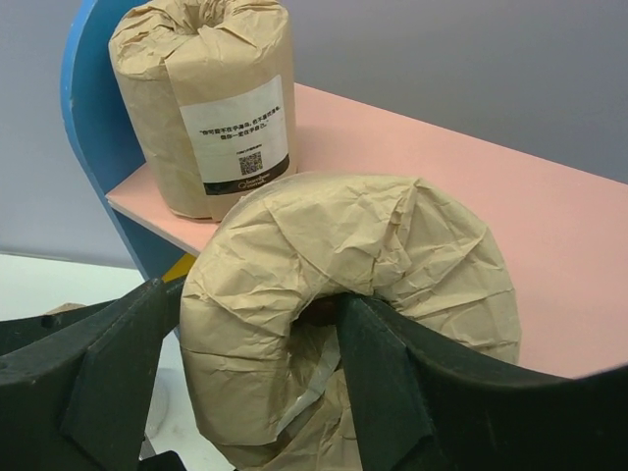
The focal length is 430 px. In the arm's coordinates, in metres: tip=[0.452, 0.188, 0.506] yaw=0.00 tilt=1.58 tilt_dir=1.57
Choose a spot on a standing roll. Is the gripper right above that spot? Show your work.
Standing roll: at (208, 98)
Going straight down, the gripper lands at: (249, 287)
Gap right in the image ≈ -0.022 m
Gap up in the image ≈ 0.115 m
Image right, in the arm's axes = (cos(yaw), sin(yaw)) = (cos(0.00), sin(0.00)) = (1.000, 0.000)
Image up, in the arm's axes = (-sin(yaw), cos(yaw)) = (0.000, 1.000)
Move = gap right × image right + gap up × image up = -0.022 × (1.000, 0.000) + 0.115 × (0.000, 1.000) = (-0.022, 0.115) m
New position = tip + move = (0.452, 0.188) + (-0.022, 0.115) = (0.430, 0.303) m
Length of the move = √((-0.022)² + 0.115²) = 0.117 m
Lined up (within 0.02 m)? 0.117 ≥ 0.02, so no
